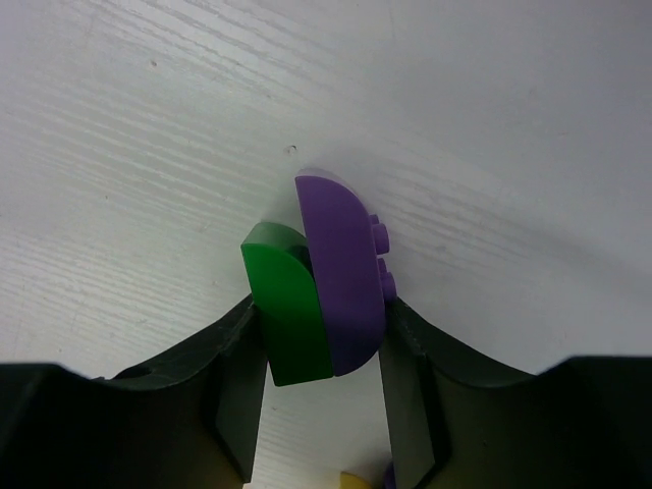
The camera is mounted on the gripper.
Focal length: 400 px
lens-to-pixel (115, 51) distance: 13.2 centimetres
distance from pixel (349, 217) to pixel (455, 78): 6.6 centimetres
front-most of pixel (340, 230), pixel (25, 208): pixel (340, 230)
distance from camera to pixel (615, 20): 13.4 centimetres
dist pixel (434, 246) to pixel (615, 20): 9.7 centimetres
sensor-to-pixel (455, 78) distance: 13.7 centimetres
